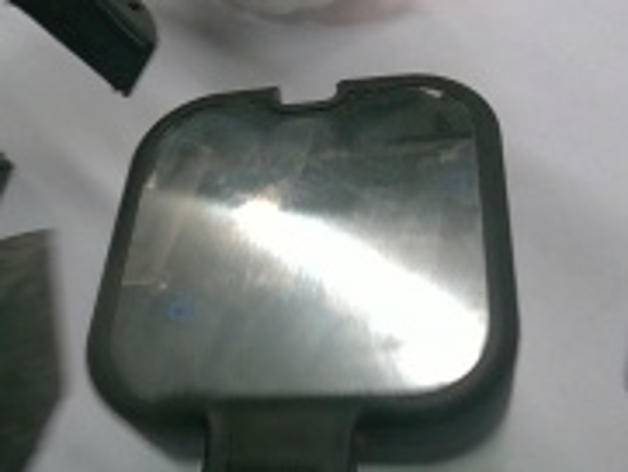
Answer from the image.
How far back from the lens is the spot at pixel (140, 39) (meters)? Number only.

0.183

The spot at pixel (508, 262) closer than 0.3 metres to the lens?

yes

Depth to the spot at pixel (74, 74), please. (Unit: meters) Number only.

0.309

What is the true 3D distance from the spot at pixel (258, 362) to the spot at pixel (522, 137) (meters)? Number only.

0.160

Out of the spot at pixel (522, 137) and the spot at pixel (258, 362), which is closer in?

spot at pixel (258, 362)

